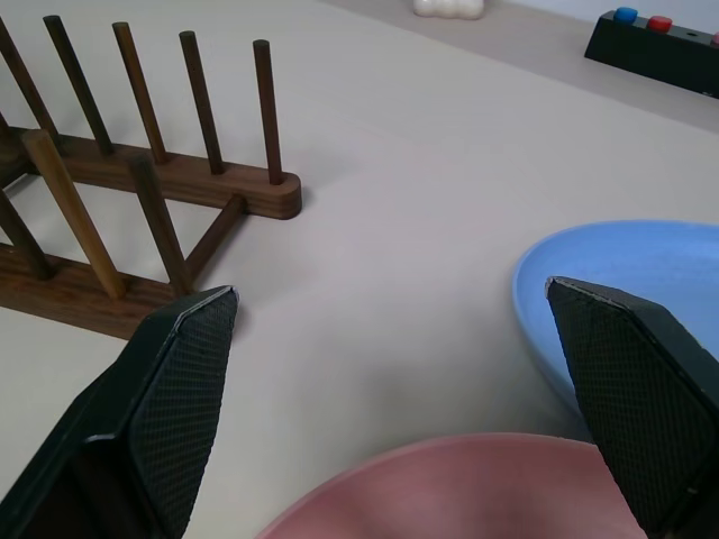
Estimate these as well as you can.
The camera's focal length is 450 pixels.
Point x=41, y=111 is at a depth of 0.258 meters.
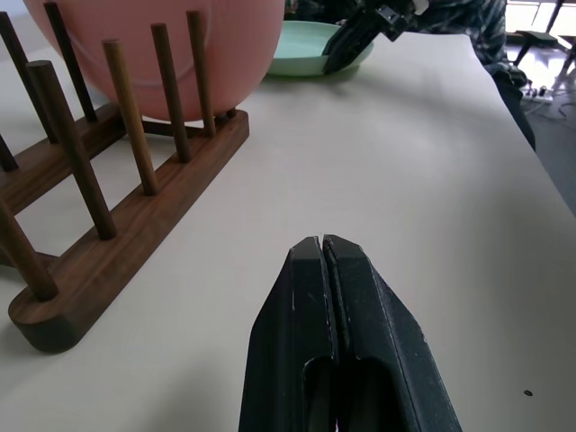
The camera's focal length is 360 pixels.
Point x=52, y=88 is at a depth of 0.129 meters.
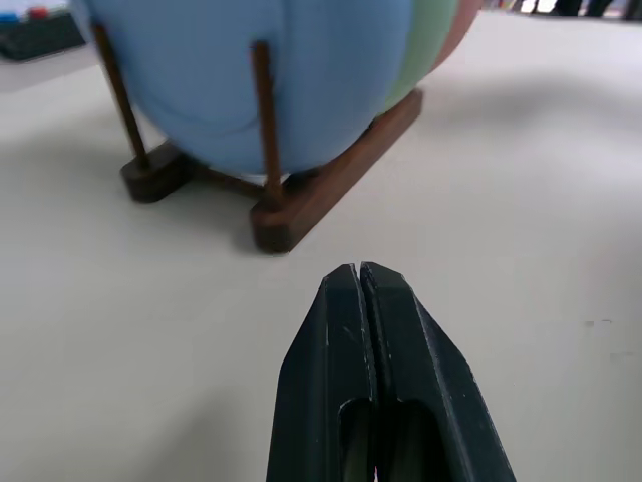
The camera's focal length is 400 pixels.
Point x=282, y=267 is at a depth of 0.202 meters.
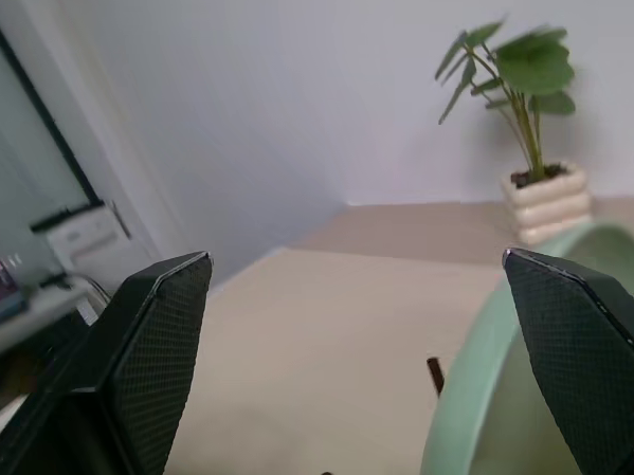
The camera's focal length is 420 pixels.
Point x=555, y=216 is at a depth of 0.516 meters.
